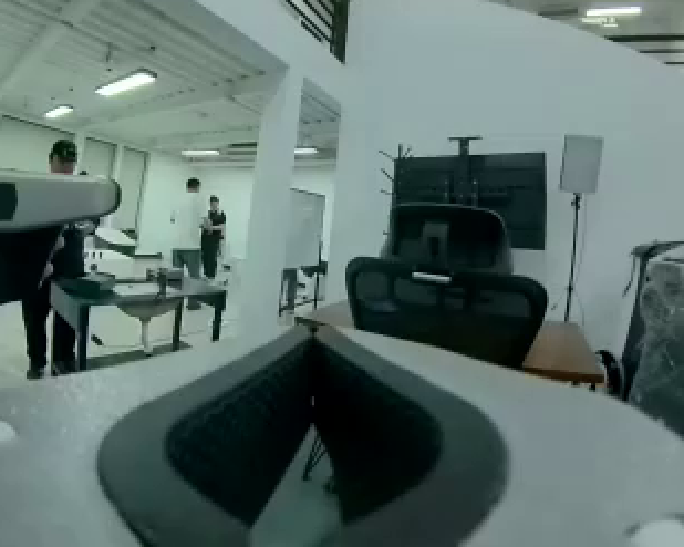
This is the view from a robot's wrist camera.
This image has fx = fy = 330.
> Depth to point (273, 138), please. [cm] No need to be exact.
Roughly 239 cm from the viewpoint.
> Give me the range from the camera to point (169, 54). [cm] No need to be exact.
Somewhere near 246 cm.
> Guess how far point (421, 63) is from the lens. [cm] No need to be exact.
Close to 263 cm.
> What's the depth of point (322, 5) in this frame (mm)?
About 2765 mm.
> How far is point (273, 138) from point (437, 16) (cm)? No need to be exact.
Somewhere around 202 cm.
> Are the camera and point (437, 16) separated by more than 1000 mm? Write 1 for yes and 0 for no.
1
